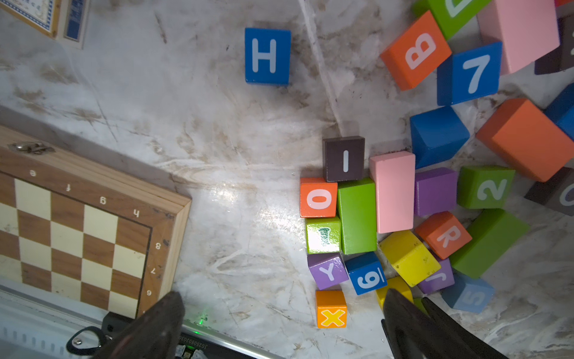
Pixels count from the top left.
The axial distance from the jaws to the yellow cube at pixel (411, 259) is 0.056 m.
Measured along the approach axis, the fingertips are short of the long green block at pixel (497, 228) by 0.071 m.
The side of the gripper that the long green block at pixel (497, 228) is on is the right.
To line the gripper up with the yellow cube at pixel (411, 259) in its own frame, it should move 0.102 m right and 0.033 m down.
